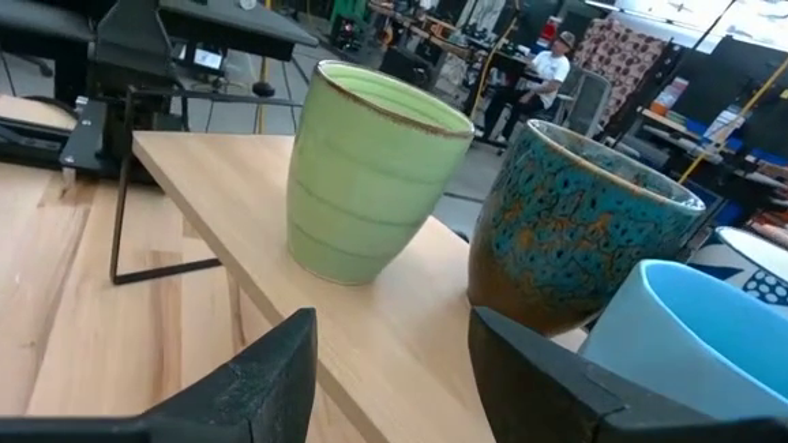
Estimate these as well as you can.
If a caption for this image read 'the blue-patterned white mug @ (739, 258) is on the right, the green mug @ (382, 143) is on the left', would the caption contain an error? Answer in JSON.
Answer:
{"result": "no"}
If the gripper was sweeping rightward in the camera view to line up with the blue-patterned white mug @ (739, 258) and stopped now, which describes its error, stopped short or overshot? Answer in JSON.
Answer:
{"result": "stopped short"}
